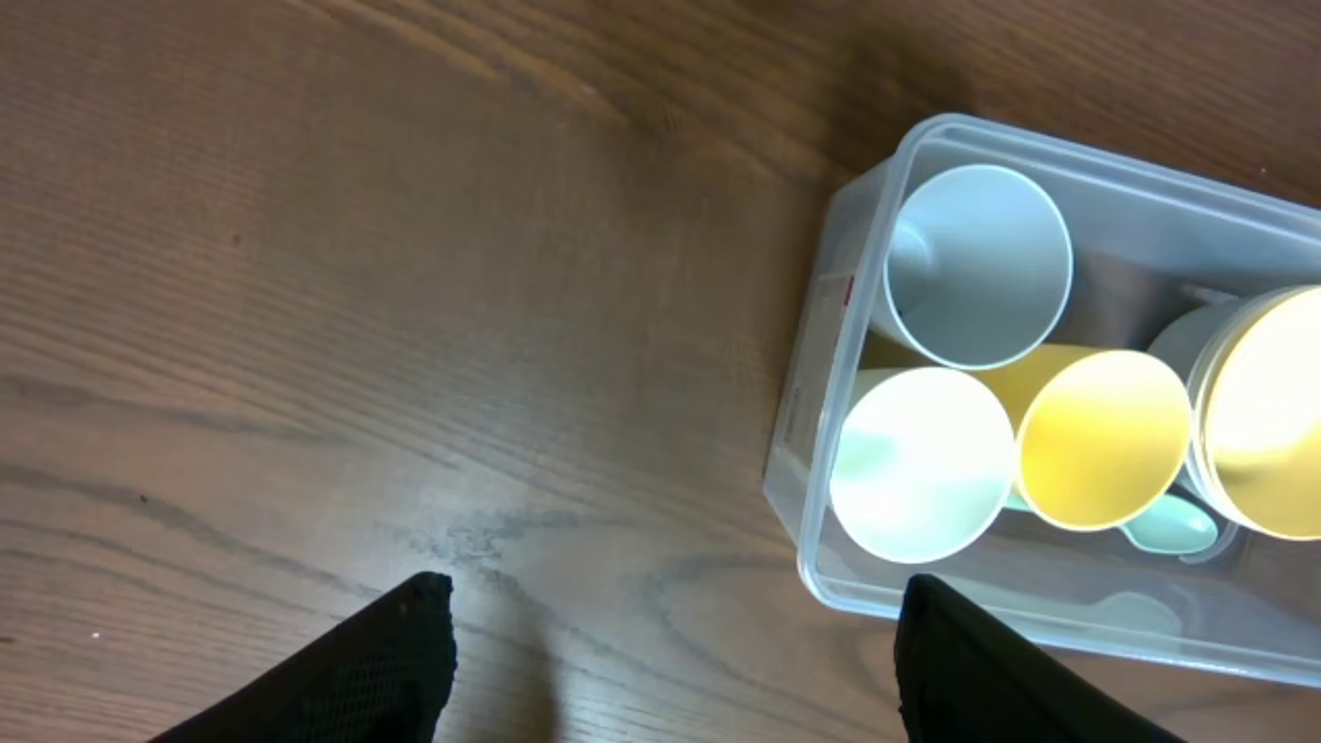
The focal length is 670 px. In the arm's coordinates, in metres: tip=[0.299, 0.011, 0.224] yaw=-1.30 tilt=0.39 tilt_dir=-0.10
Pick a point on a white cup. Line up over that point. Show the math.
White cup: at (923, 471)
Where the gripper would land: (596, 395)
Error right in the image ≈ 0.124 m
Error up in the image ≈ -0.021 m
Image right, in the arm's axes = (cos(yaw), sin(yaw)) = (cos(-1.30), sin(-1.30)) = (0.267, -0.964)
Image up, in the arm's axes = (-sin(yaw), cos(yaw)) = (0.964, 0.267)
Move = error right × image right + error up × image up = 0.124 × (0.267, -0.964) + (-0.021) × (0.964, 0.267) = (0.013, -0.125) m
New position = tip + move = (0.299, 0.011) + (0.013, -0.125) = (0.312, -0.114) m
Length of the move = √(0.013² + (-0.125)²) = 0.126 m
Lined up to begin with (within 0.02 m)? 0.126 ≥ 0.02, so no
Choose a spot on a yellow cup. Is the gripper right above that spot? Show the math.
Yellow cup: at (1094, 401)
Where the gripper would land: (596, 395)
Error right in the image ≈ 0.202 m
Error up in the image ≈ 0.006 m
Image right, in the arm's axes = (cos(yaw), sin(yaw)) = (cos(-1.30), sin(-1.30)) = (0.267, -0.964)
Image up, in the arm's axes = (-sin(yaw), cos(yaw)) = (0.964, 0.267)
Move = error right × image right + error up × image up = 0.202 × (0.267, -0.964) + 0.006 × (0.964, 0.267) = (0.060, -0.193) m
New position = tip + move = (0.299, 0.011) + (0.060, -0.193) = (0.359, -0.182) m
Length of the move = √(0.060² + (-0.193)²) = 0.202 m
Lined up (within 0.02 m)? 0.202 ≥ 0.02, so no
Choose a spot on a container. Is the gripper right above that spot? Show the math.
Container: at (1189, 244)
Where the gripper would land: (596, 395)
Error right in the image ≈ 0.270 m
Error up in the image ≈ 0.075 m
Image right, in the arm's axes = (cos(yaw), sin(yaw)) = (cos(-1.30), sin(-1.30)) = (0.267, -0.964)
Image up, in the arm's axes = (-sin(yaw), cos(yaw)) = (0.964, 0.267)
Move = error right × image right + error up × image up = 0.270 × (0.267, -0.964) + 0.075 × (0.964, 0.267) = (0.144, -0.240) m
New position = tip + move = (0.299, 0.011) + (0.144, -0.240) = (0.443, -0.229) m
Length of the move = √(0.144² + (-0.240)²) = 0.280 m
Lined up (within 0.02 m)? 0.280 ≥ 0.02, so no
